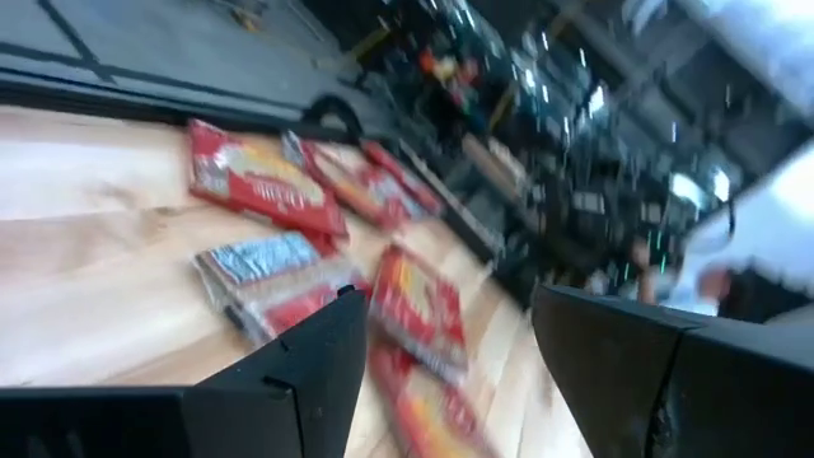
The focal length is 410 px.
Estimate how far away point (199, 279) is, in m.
0.287
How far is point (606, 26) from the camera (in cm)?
324.4
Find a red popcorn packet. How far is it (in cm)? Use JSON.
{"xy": [413, 299], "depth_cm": 42.0}
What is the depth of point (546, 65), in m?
3.385
